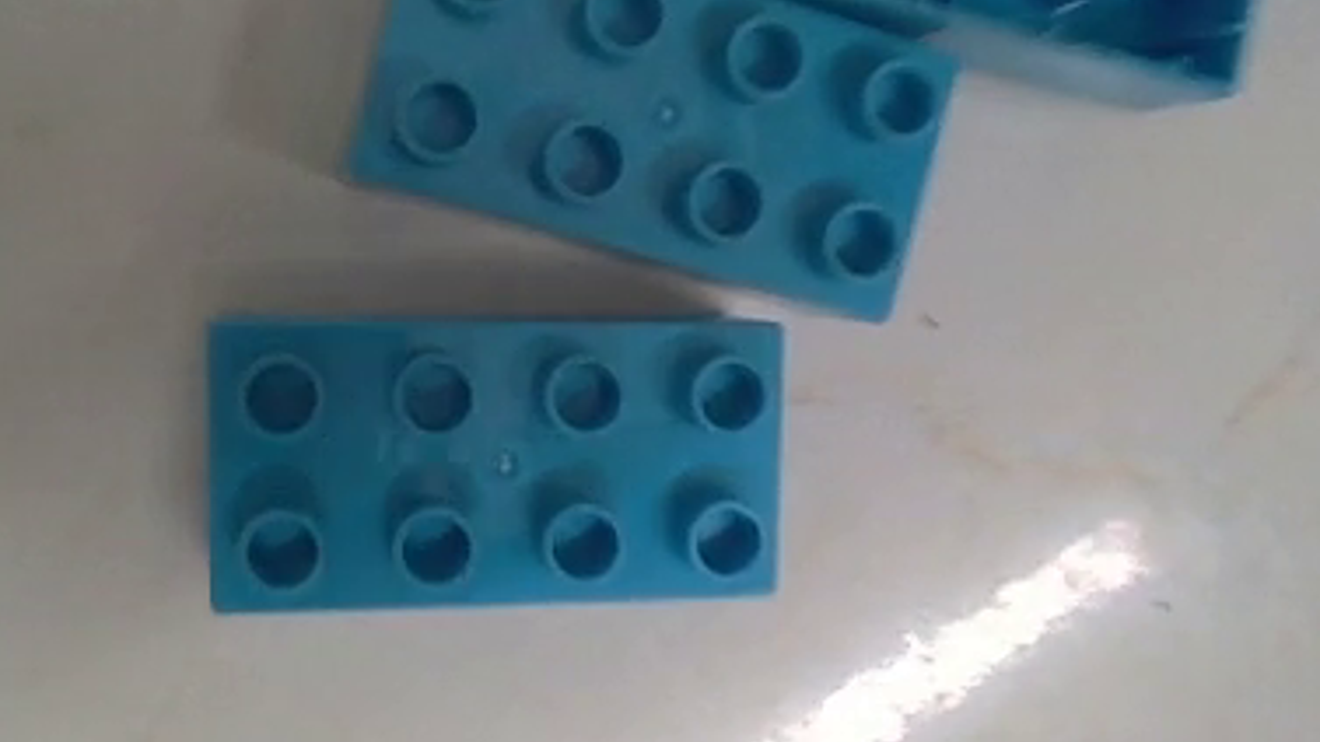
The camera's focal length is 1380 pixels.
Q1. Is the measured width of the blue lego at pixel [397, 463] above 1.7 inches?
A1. no

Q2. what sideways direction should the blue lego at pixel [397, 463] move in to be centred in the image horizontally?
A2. right

